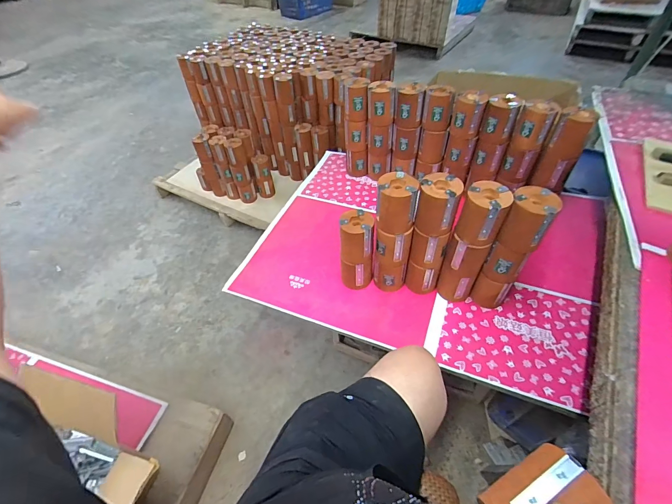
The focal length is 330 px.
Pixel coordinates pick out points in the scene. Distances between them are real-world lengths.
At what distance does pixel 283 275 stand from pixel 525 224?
0.570 meters

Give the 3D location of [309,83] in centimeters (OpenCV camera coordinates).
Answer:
(-10.9, -69.7, 137.3)

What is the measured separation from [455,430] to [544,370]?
0.451 meters

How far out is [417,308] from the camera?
79.4 cm

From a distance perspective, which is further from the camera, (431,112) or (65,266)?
(65,266)

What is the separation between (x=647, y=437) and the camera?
0.400 meters

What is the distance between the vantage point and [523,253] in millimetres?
644

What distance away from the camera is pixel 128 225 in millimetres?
1677

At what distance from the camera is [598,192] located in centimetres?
118.1

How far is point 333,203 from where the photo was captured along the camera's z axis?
3.510 feet

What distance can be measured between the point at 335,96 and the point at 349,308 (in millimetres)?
963

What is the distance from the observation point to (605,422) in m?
0.425

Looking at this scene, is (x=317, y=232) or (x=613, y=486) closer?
(x=613, y=486)

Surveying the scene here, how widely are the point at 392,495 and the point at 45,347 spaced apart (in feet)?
4.845

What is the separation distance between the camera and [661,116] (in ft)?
2.672

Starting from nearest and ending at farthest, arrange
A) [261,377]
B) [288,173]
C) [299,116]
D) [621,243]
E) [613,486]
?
[613,486] < [621,243] < [261,377] < [299,116] < [288,173]

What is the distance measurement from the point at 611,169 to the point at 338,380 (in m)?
0.922

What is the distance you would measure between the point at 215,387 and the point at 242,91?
125.9cm

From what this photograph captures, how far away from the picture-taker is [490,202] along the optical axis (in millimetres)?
590

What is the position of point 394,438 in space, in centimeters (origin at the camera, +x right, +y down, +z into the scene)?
(8.3, 26.6, 47.2)

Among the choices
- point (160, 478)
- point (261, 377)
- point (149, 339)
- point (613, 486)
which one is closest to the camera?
point (613, 486)

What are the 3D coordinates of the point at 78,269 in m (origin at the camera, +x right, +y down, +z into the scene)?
(-1.173, 0.078, 1.510)
